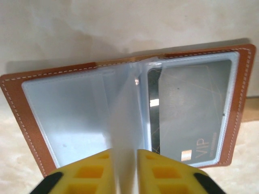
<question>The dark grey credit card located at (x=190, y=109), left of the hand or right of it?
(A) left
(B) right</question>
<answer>B</answer>
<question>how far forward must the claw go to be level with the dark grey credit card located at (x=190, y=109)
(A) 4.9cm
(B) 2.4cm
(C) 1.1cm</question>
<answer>B</answer>
